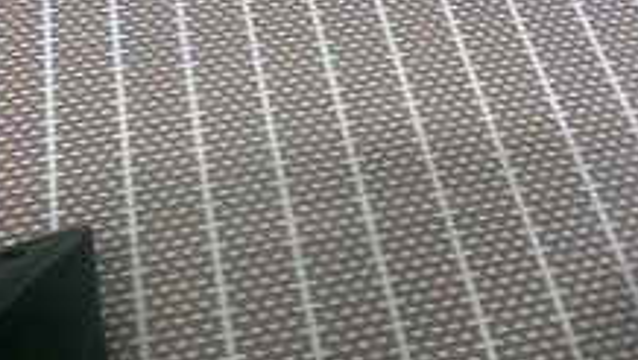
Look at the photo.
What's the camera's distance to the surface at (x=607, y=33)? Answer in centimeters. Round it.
~12 centimetres.

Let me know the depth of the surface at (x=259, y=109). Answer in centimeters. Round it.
~12 centimetres.

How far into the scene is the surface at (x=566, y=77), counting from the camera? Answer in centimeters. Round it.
~12 centimetres.

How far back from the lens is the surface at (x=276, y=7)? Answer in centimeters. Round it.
~13 centimetres.

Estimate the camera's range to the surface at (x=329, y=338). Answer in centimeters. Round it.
~9 centimetres.

